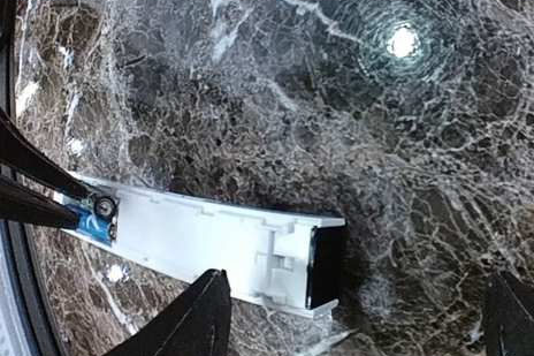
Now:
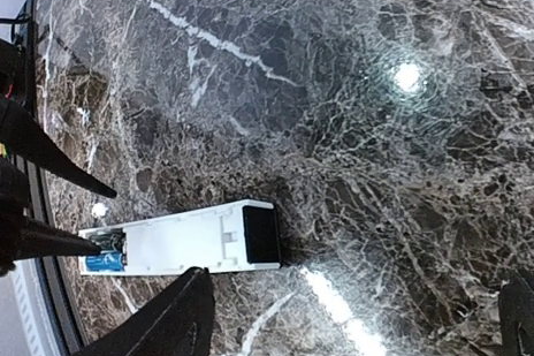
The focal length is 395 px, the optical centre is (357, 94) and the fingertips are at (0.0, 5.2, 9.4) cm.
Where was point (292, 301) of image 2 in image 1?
[350, 340]
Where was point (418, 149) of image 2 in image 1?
out of view
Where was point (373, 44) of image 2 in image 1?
[488, 11]
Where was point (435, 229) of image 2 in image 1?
out of view
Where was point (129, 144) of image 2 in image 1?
[121, 100]
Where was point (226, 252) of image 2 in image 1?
[271, 282]
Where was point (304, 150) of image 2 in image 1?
[383, 142]
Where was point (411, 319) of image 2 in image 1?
out of view
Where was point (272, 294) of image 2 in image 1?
[320, 328]
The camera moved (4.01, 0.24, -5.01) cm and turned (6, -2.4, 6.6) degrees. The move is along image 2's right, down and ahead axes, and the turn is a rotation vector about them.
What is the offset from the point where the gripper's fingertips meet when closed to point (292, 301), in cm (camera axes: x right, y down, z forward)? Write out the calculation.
In image 1: (350, 340)
Lens distortion: too large to triangulate
Estimated depth ≈ 15.4 cm
Right of the camera ≈ -2.8 cm
Down from the camera ≈ 9.0 cm
From the fingertips = (right, down, depth) - fingertips = (-2.8, 9.0, 15.4) - (0.0, 5.2, 9.4) = (-2.8, 3.8, 6.0) cm
If I closed now, would that point be between the fingertips? no
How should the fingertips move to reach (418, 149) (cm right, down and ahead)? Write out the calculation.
In image 1: out of view, so can't triangulate
Estimated depth ≈ 15.5 cm
Right of the camera = (x - centre x) · depth / focal length = (418 - 357) · 15.5 / 395 = 2.4 cm
Down from the camera = (y - centre y) · depth / focal length = (149 - 94) · 15.5 / 395 = 2.2 cm
From the fingertips = (right, down, depth) - fingertips = (2.4, 2.2, 15.5) - (0.0, 5.2, 9.4) = (2.4, -3.0, 6.1) cm
If I closed now, would that point be between the fingertips? no
